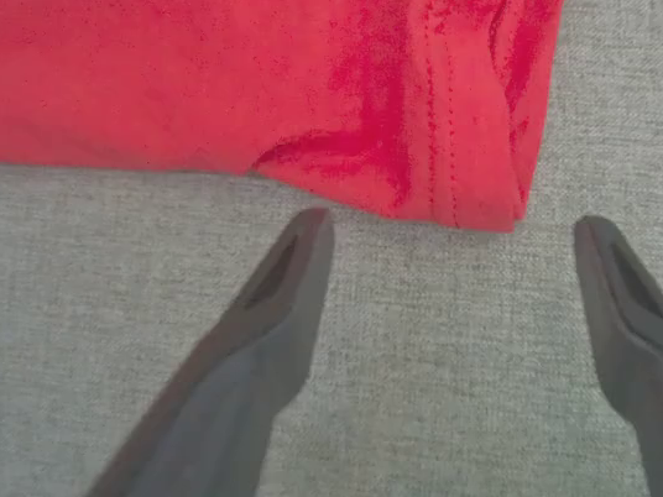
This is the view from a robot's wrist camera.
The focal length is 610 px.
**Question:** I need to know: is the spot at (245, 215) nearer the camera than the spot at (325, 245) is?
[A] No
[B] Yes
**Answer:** [A] No

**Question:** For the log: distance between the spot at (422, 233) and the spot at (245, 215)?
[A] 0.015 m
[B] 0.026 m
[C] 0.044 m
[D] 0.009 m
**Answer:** [C] 0.044 m

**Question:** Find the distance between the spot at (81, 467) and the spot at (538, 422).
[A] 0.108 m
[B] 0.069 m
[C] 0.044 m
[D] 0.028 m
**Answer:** [A] 0.108 m

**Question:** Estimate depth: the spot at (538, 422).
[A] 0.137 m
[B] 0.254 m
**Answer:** [A] 0.137 m

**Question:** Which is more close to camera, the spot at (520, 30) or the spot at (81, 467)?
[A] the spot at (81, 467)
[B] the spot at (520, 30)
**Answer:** [B] the spot at (520, 30)

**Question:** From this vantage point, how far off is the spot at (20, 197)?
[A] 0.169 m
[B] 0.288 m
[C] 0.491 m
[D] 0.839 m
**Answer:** [A] 0.169 m

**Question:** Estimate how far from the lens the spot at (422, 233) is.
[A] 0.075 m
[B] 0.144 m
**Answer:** [B] 0.144 m

